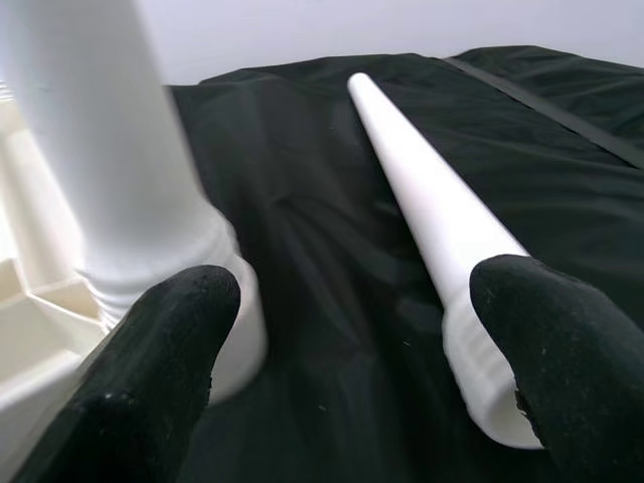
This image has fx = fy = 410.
> The surface at column 196, row 57 is how far from the camera?
The camera is 19.0 inches from the surface at column 196, row 57.
> The surface at column 539, row 335 is how far from the camera?
The camera is 2.9 inches from the surface at column 539, row 335.
> The surface at column 588, row 434 is how far from the camera?
The camera is 2.5 inches from the surface at column 588, row 434.
> The surface at column 118, row 338 is how far from the camera?
The camera is 2.6 inches from the surface at column 118, row 338.
> The surface at column 622, row 334 is how far from the camera?
The camera is 2.5 inches from the surface at column 622, row 334.
> The surface at column 163, row 457 is how far from the camera?
The camera is 2.5 inches from the surface at column 163, row 457.
> Compute the depth of the surface at column 467, row 84 in camera coordinates.
It's about 18.2 inches away.
> How far from the surface at column 467, row 84 is the surface at column 539, row 335?
It's about 17.8 inches.
